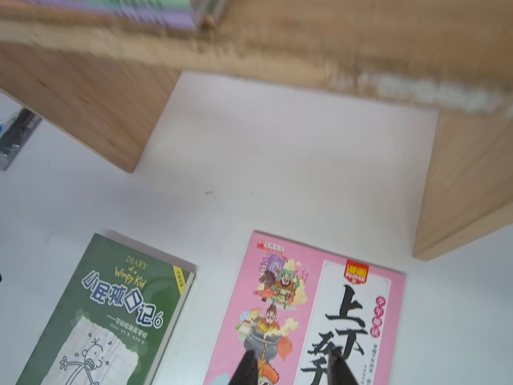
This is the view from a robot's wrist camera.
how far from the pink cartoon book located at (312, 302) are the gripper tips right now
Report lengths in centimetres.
Roughly 17.5 cm
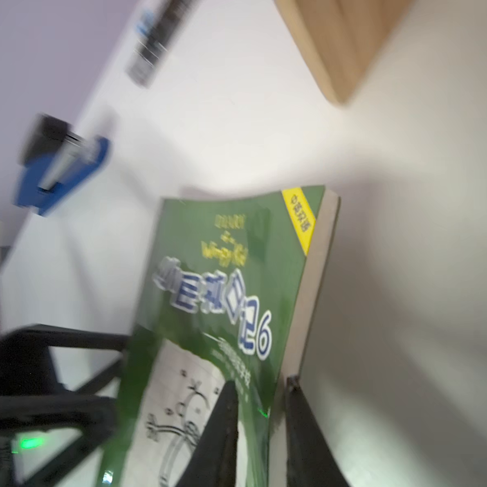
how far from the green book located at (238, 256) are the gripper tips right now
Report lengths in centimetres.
Roughly 7.1 cm
